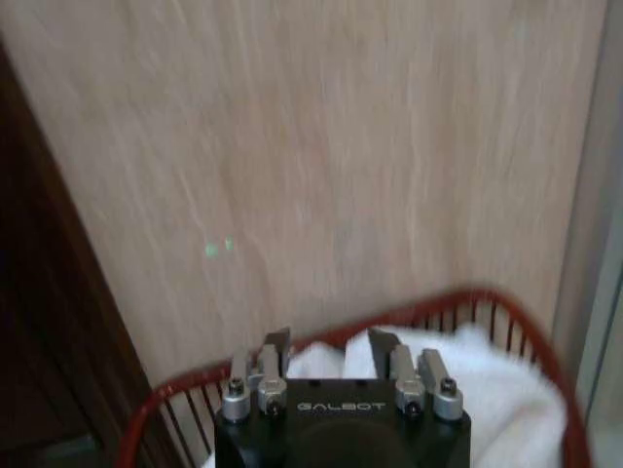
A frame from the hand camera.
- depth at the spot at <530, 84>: 30.5 centimeters
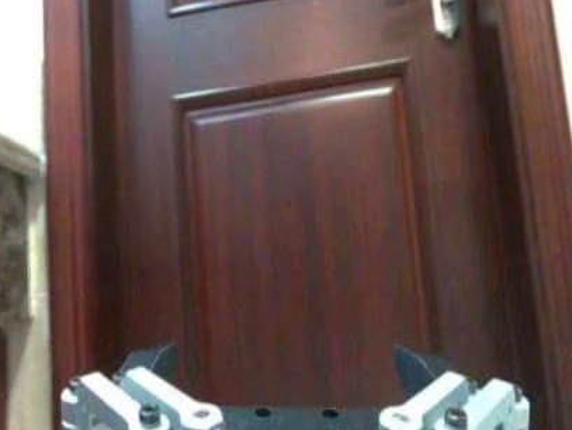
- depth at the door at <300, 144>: 85.3 centimeters
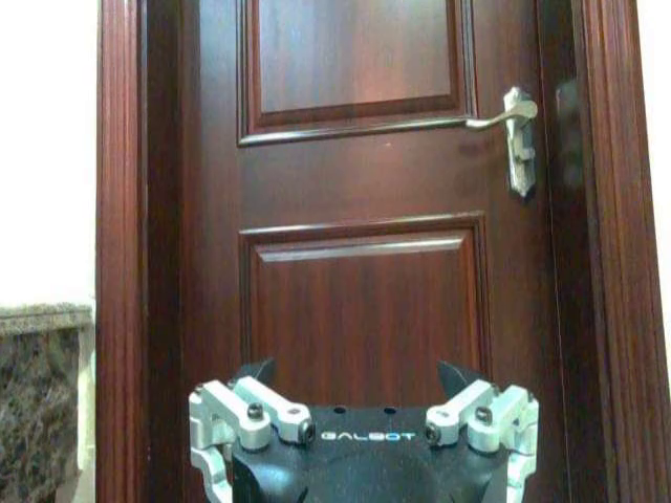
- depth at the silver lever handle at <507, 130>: 61.3 centimeters
